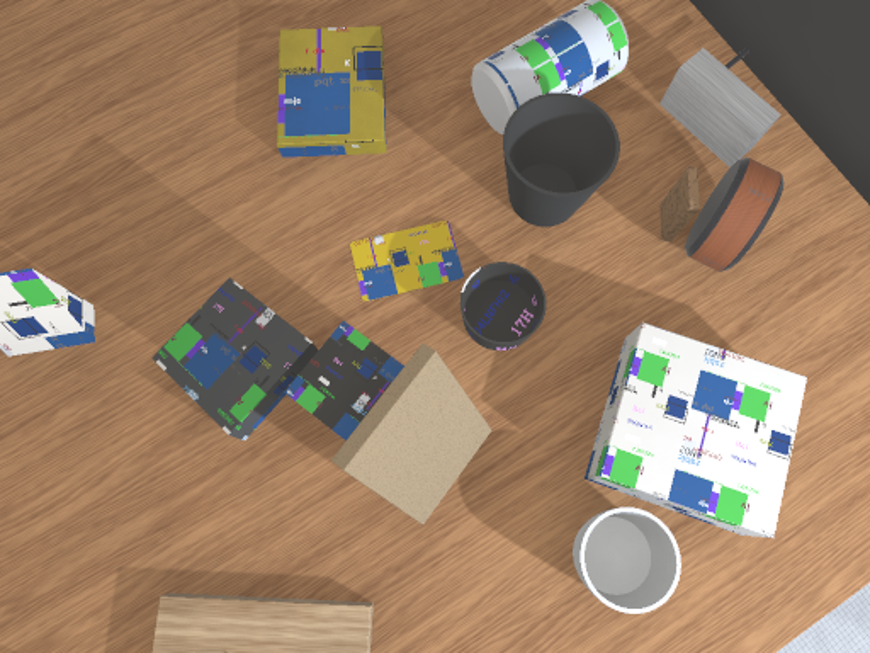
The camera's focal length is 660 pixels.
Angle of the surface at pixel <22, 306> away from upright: 20°
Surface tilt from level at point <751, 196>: 8°
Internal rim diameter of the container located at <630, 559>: 6 cm
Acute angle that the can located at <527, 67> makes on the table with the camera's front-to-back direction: 57°
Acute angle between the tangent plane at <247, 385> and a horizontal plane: 22°
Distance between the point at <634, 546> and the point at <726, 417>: 12 cm
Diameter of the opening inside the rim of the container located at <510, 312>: 6 cm
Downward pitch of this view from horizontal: 74°
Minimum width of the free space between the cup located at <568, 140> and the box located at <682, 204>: 6 cm
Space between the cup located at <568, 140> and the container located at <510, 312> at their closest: 5 cm
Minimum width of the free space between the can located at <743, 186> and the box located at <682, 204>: 1 cm
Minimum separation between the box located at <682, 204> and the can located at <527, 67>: 11 cm
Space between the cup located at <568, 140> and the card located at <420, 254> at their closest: 5 cm
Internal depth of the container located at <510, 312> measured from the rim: 3 cm
